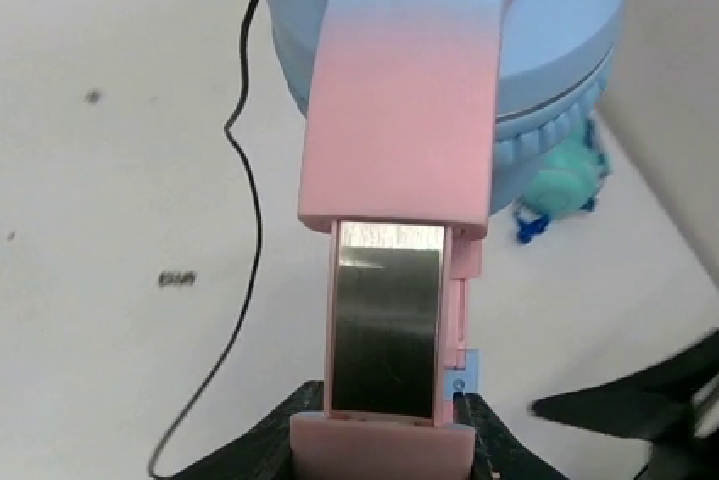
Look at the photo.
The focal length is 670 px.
**Would a robot that believes the metal slider is further left than the blue ear cup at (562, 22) in this view be mistaken?
Options: no | yes**
no

**Moving your eyes upward from the bottom of the picture, which do you hit first: the metal slider or the blue ear cup?
Options: the metal slider | the blue ear cup**
the metal slider

**If the blue ear cup were dragged vertically to the bottom of the photo, would the bottom-right quarter contain it?
Options: no | yes**
yes

